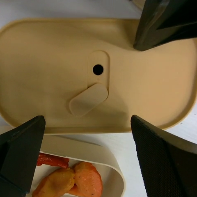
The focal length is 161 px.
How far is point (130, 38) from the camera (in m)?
0.14
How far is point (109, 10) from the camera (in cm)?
17.1
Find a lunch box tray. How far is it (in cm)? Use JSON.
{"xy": [110, 158], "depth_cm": 19.4}
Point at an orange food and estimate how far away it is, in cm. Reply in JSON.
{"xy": [71, 180], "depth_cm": 20.1}
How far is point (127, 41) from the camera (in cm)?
13.7
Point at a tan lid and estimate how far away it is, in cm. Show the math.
Position in the image: (54, 69)
Opposite edges: (95, 18), (95, 133)
Apparent size = 133 − 18 = 115 px
True size ≈ 10.3 cm
Depth = focal length × true size / apparent size = 161 × 10.3 / 115 = 14.4 cm
